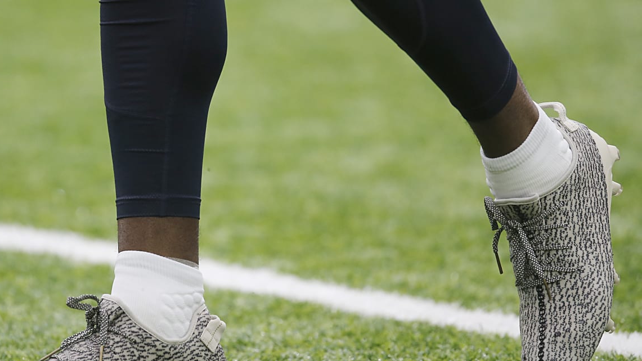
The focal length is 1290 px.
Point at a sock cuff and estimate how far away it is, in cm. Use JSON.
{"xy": [159, 267], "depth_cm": 131.6}
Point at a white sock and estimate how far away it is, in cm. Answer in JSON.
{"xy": [157, 292], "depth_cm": 131.8}
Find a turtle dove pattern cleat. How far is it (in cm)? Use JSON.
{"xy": [563, 261], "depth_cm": 136.2}
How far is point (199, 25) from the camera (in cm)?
132.2
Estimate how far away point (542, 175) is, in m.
1.344
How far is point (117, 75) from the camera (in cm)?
133.5
